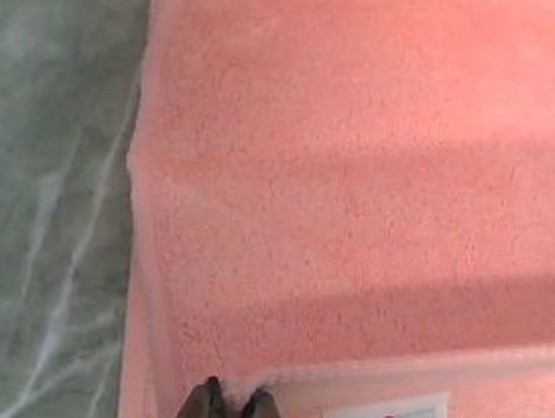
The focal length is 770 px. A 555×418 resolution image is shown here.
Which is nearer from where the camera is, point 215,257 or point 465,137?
point 215,257

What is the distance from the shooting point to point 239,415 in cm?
12.7

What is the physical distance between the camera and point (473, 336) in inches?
8.65

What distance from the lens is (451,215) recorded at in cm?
24.2

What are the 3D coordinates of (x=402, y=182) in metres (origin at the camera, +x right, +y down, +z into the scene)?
(0.038, -0.008, 0.239)

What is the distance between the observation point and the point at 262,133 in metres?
0.221

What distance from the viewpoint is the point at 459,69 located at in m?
0.241

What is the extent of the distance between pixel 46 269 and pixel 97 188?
0.026m

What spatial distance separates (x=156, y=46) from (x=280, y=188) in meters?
0.051

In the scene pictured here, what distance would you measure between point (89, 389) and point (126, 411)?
0.045ft

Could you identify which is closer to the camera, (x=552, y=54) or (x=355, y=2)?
(x=355, y=2)

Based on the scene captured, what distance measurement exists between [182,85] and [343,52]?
48mm

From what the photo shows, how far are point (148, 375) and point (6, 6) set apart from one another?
0.106 m

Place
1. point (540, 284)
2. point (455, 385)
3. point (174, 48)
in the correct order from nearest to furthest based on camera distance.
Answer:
point (455, 385)
point (174, 48)
point (540, 284)

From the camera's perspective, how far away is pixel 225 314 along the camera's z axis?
0.198 m

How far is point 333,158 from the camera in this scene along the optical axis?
231 mm

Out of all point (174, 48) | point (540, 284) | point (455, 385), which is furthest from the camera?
point (540, 284)

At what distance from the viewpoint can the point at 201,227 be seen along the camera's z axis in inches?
8.26

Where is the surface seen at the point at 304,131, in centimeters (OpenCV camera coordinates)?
(0.8, -2.2, 22.6)

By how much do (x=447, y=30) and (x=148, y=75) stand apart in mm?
90

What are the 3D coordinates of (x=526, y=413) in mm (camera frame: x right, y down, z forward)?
(62, 50, 186)

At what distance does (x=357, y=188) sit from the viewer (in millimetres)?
233

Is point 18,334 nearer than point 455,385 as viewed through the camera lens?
No
